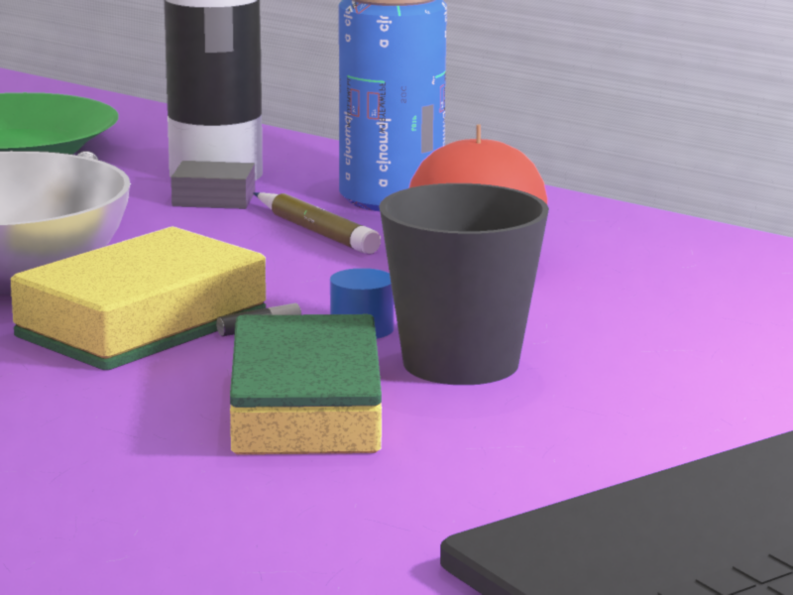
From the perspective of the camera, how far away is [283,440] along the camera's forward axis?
0.912 metres

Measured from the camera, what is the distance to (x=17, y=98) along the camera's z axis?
1432 millimetres

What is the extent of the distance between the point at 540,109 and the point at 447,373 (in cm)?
63.2

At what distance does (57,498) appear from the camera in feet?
2.862

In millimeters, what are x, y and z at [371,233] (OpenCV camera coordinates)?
(-14, -36, 1174)

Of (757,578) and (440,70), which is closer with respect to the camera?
(757,578)

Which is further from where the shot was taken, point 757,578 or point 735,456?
point 735,456

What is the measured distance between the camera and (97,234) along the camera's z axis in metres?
1.095

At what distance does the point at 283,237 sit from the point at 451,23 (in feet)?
1.523

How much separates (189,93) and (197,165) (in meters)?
0.045

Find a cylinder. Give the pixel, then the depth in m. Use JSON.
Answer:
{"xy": [364, 297], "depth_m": 1.042}

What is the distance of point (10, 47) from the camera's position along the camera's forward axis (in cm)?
194.1

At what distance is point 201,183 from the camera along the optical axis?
1255 mm

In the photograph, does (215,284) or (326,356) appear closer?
(326,356)

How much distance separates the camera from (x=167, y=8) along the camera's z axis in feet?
4.200

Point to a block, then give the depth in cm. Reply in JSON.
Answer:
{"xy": [213, 184], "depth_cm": 125.5}

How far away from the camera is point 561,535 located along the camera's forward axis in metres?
0.817

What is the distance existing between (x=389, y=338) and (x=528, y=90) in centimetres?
58.0

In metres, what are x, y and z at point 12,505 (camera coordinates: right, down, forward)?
(-0.161, 0.087, 0.866)
